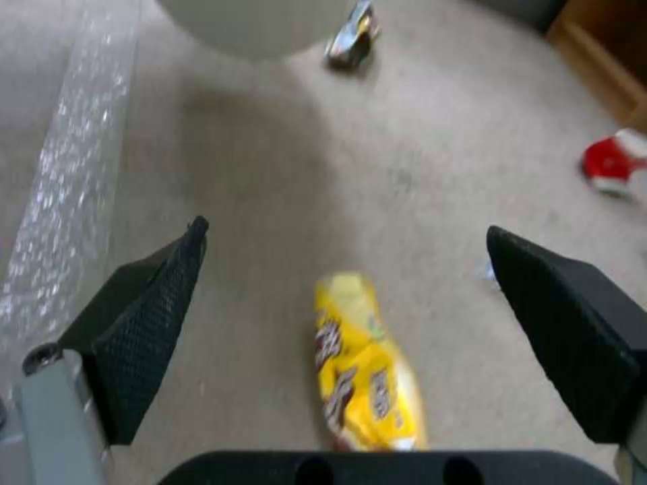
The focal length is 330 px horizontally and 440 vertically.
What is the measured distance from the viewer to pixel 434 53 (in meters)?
0.56

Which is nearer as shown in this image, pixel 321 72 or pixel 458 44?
pixel 321 72

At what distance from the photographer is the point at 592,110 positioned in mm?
765

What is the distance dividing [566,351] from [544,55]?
100.7 centimetres

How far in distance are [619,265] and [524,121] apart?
0.726ft

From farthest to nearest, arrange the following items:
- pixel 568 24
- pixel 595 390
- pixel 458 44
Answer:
1. pixel 568 24
2. pixel 458 44
3. pixel 595 390

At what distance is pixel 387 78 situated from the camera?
0.46 metres

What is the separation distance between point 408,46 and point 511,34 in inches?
19.08

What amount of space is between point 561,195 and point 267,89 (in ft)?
1.36

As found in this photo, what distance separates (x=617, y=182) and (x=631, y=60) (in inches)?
30.63

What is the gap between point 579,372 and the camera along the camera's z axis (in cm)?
7.9

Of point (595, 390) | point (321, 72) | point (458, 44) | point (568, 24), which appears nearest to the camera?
point (595, 390)

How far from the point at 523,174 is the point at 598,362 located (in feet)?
1.43

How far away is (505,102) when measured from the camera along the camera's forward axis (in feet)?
1.85

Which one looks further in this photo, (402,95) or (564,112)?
(564,112)

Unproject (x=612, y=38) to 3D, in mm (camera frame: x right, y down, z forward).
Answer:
(970, -513, 1094)

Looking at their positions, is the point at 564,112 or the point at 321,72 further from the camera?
the point at 564,112

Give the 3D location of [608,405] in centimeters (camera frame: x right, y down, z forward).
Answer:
(6.2, 2.7, 7.1)

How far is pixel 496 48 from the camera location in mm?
720

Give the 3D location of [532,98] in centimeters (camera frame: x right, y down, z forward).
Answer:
(40.2, -20.7, 62.7)

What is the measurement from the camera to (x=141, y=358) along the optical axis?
8.1 cm

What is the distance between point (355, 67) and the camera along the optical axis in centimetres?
44.3

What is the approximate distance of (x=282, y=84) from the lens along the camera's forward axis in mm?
389
